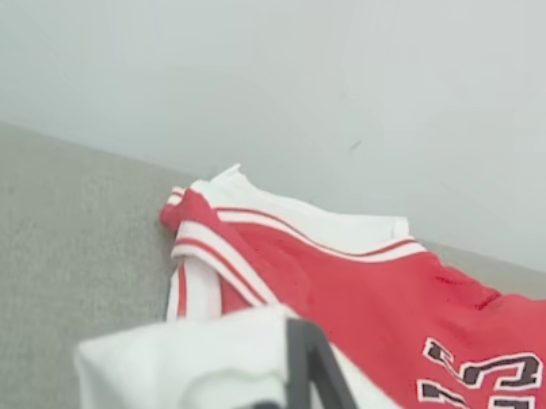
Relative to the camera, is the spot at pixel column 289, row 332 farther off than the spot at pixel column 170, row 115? no
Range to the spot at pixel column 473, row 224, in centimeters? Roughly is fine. approximately 69 centimetres
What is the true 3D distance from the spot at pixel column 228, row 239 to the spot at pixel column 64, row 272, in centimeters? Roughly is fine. approximately 8 centimetres
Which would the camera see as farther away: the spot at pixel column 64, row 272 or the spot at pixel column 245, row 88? the spot at pixel column 245, row 88
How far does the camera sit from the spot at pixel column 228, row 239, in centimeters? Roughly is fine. approximately 31 centimetres
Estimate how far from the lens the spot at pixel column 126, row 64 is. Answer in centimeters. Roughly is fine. approximately 56 centimetres
